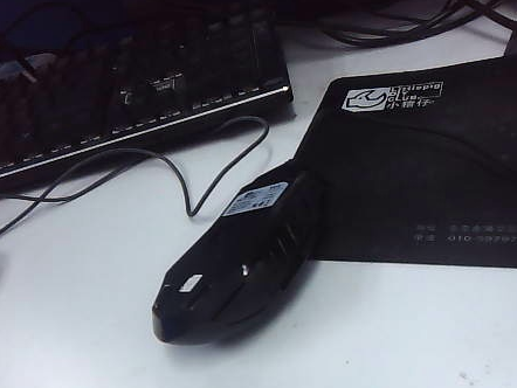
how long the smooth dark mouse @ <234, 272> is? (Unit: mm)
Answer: Best guess, 108 mm.
